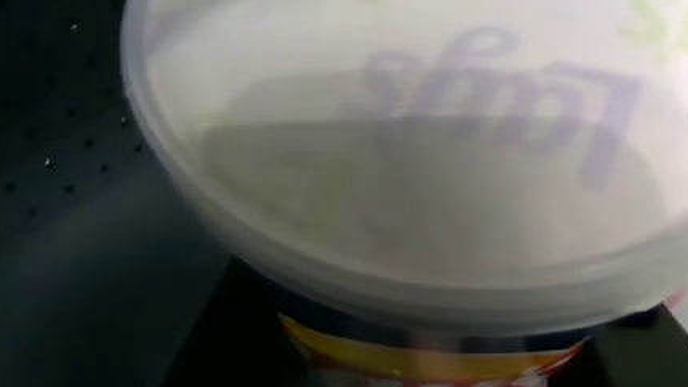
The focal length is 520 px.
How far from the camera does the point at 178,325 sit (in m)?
0.295

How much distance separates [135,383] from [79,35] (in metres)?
0.198

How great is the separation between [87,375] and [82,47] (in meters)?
0.186

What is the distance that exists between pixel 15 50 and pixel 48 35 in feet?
0.061

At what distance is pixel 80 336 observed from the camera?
0.297 m

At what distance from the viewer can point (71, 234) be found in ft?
1.126

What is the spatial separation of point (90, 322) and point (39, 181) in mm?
100

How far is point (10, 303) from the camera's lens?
31.5 cm

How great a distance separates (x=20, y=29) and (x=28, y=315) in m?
0.160

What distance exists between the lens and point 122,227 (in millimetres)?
343

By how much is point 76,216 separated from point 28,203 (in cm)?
2.8

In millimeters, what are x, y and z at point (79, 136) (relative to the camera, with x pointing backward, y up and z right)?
(-340, 36, -168)

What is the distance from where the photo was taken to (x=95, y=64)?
324mm

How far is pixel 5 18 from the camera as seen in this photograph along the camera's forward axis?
0.280 meters

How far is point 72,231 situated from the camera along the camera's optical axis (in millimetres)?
345

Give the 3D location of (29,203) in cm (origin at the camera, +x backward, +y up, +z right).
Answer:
(-33.9, -0.7, -19.8)

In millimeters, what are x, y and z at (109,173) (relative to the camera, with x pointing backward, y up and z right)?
(-364, 13, -159)

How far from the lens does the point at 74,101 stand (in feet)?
1.072
